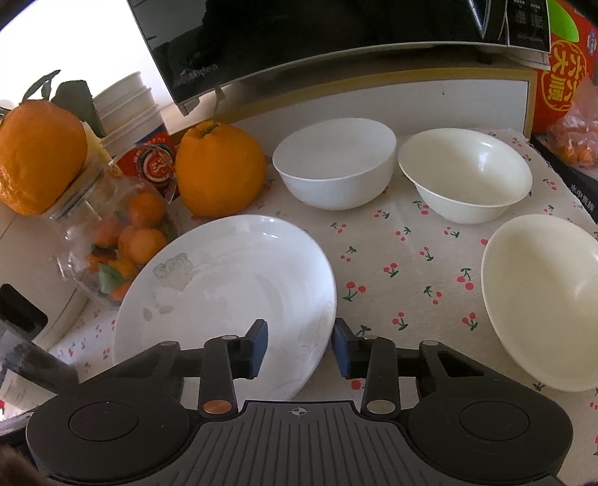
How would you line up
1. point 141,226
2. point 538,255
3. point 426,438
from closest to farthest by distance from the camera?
point 426,438 → point 538,255 → point 141,226

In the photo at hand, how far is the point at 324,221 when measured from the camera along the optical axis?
239 mm

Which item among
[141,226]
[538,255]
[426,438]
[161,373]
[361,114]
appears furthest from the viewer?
[361,114]

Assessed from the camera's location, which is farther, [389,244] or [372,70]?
[372,70]

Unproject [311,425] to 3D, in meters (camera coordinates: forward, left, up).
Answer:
(0.051, -0.002, -0.035)

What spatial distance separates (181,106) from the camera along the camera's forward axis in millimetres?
251

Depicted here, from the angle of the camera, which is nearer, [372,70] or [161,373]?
[161,373]

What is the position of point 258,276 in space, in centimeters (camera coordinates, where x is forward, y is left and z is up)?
(21.4, 3.2, -1.3)

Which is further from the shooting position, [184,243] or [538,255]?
[184,243]

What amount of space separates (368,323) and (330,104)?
0.813 ft

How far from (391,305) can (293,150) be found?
0.169 metres

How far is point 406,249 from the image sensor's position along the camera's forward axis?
7.75 inches

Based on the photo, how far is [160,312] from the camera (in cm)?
21.1

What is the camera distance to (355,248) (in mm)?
211

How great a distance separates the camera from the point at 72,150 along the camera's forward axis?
6.00 inches

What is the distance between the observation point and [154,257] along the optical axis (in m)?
0.223

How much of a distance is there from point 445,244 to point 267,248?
0.448 ft

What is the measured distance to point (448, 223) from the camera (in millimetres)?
201

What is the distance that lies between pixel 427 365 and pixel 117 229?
0.261 meters

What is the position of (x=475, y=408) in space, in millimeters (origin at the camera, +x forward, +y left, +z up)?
(49, -41, -35)

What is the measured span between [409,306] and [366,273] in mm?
40

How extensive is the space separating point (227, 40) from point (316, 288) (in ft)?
0.772

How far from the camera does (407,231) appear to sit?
206mm
